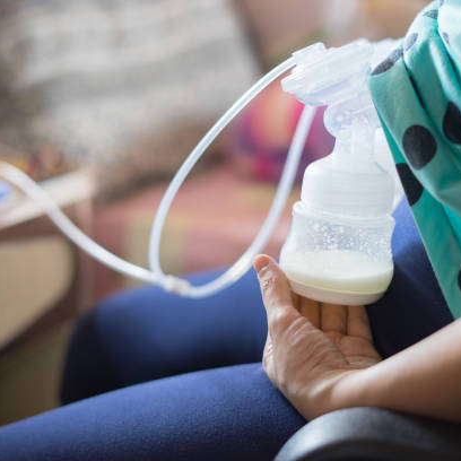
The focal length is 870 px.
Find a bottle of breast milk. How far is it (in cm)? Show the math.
Location: (341, 186)
Endpoints: (339, 49), (344, 304)
Span in pixels = √((344 − 339)² + (304 − 49)²) = 255 px
Physical span ≈ 15.0 cm
Distance from the camera = focal length × physical span / span in pixels = 870 × 15.0 / 255 = 51.2 cm
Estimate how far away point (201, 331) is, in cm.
63.2
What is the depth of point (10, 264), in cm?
73.8
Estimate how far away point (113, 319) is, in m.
0.67
